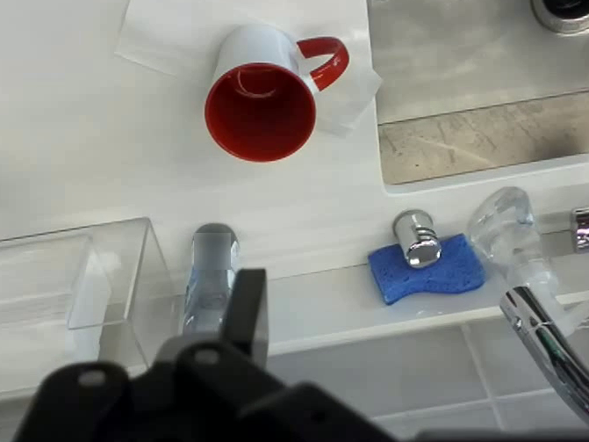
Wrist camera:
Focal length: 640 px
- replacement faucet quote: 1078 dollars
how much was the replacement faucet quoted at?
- 1078 dollars
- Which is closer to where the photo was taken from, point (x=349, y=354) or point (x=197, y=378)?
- point (x=197, y=378)
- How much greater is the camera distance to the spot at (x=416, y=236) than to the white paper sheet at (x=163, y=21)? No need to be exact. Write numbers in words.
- one hundred fourteen millimetres
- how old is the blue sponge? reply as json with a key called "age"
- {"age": "can't tell from the photo"}
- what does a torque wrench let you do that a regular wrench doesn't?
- it lets you tighten a bolt to a specific set torque.
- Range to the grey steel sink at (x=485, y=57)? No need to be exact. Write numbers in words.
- eight hundred fifteen millimetres
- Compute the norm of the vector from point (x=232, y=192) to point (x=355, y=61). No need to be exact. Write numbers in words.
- one hundred eighty-nine millimetres
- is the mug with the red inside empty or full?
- it looks empty
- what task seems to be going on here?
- a robot gripper seems to be handling things on a counter next to a sink, maybe tidying or washing up.
